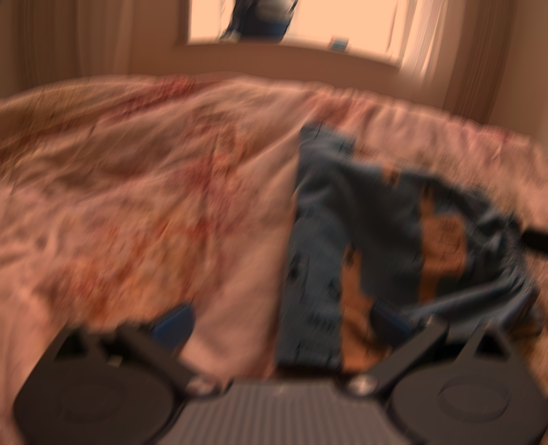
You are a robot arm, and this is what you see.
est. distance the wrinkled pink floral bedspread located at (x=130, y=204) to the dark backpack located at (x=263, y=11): 157.2 cm
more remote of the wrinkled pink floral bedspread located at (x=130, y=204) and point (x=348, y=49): Point (x=348, y=49)
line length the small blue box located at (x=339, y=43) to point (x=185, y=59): 96.8 cm
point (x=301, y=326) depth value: 12.3 cm
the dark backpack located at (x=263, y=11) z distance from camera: 123.3 cm
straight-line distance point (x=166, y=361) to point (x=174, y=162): 22.2 cm
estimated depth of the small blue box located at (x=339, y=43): 149.0 cm
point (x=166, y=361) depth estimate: 6.7 cm
